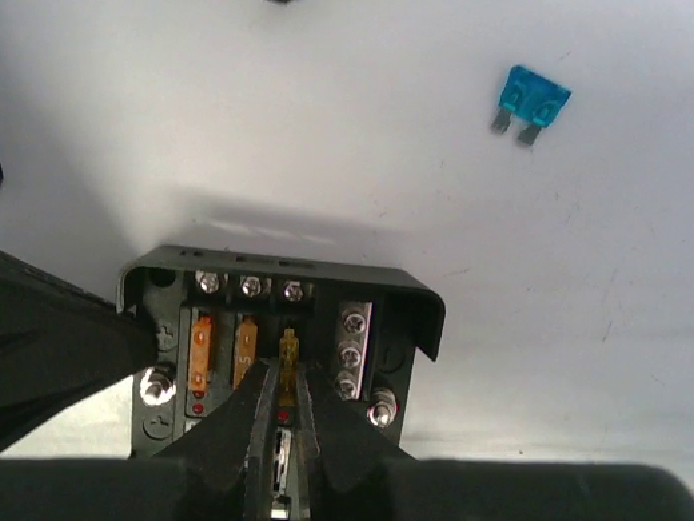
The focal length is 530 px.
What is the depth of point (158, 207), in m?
0.162
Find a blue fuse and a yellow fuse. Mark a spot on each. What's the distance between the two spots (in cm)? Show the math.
Blue fuse: at (530, 96), depth ≈ 15.5 cm
Yellow fuse: at (287, 343), depth ≈ 14.4 cm
Difference in the image plane ≈ 10.3 cm
Depth difference = 15.5 - 14.4 = 1.1 cm
Total distance = √(difference in the image plane² + depth difference²) = √(10.3² + 1.1²) = 10.4 cm
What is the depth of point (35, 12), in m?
0.146
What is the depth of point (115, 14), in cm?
14.7
